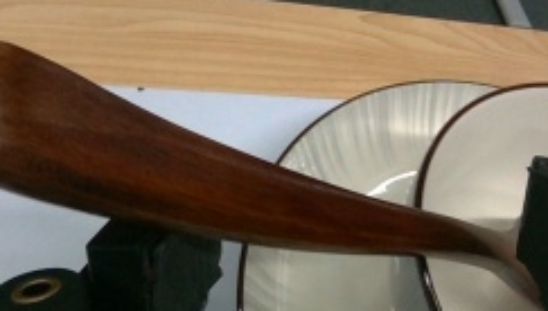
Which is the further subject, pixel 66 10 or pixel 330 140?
pixel 66 10

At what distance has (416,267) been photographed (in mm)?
81

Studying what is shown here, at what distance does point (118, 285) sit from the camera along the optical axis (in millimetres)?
71

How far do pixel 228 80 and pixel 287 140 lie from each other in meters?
0.06

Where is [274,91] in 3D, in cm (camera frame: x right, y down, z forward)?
(0.1, -3.2, 24.8)

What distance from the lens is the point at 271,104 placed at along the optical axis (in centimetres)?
21.4

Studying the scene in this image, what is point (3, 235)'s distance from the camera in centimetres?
16.2

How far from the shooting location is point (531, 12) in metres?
1.47

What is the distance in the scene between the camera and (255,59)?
0.26m

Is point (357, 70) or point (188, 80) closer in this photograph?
point (188, 80)

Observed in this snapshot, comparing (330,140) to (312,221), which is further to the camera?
(330,140)

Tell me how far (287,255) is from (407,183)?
0.06m

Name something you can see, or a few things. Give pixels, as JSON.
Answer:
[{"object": "dark wooden spoon", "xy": [131, 163]}]

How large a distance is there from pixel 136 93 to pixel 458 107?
131 millimetres

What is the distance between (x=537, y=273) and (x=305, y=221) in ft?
0.16

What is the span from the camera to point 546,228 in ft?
0.28

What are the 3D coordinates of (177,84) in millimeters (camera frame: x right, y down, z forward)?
(-46, -34, 242)

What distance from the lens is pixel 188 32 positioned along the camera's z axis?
0.27 m
